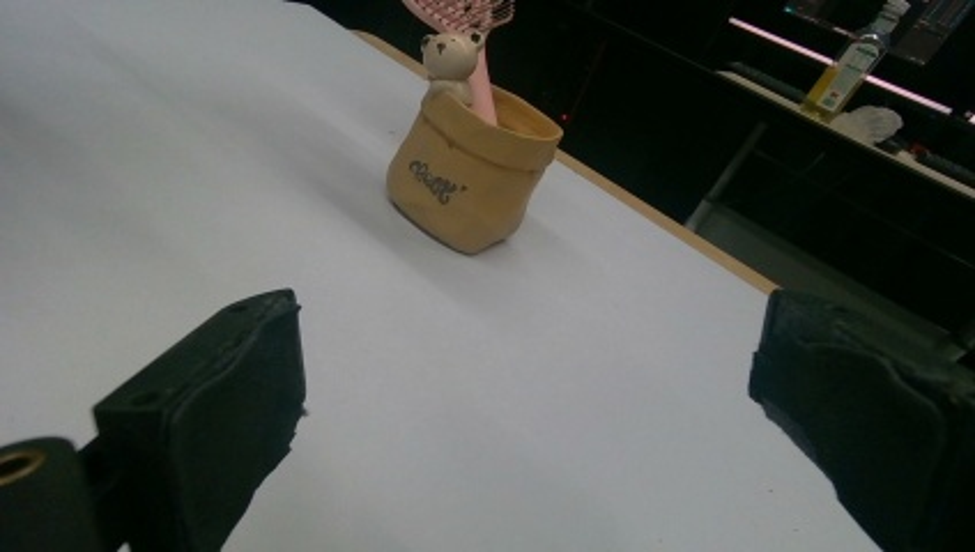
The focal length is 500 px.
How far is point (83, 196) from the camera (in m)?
0.21
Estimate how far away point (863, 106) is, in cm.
111.2
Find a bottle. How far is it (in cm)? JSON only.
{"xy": [831, 93], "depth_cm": 108.5}
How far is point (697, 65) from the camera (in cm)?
104.1
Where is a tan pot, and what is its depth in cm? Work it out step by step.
Location: (467, 166)
Opposite edges: (408, 134), (529, 194)
Size in the image = √((529 - 408)² + (194 - 134)²) = 135 px
True size ≈ 7.5 cm
Depth = focal length · true size / size in the image = 500 · 7.5 / 135 = 27.8 cm
